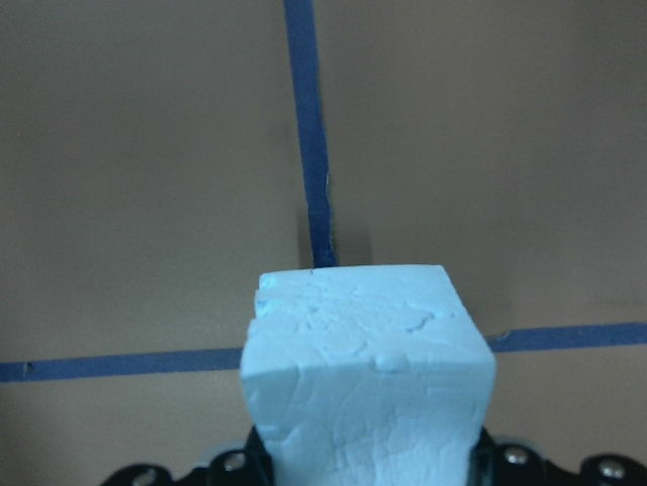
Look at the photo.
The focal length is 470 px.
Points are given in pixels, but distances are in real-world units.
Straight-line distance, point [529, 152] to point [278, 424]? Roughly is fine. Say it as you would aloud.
thirteen centimetres

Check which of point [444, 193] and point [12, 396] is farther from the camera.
point [12, 396]

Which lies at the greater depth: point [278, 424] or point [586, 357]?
point [586, 357]

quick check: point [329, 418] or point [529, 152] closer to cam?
point [329, 418]

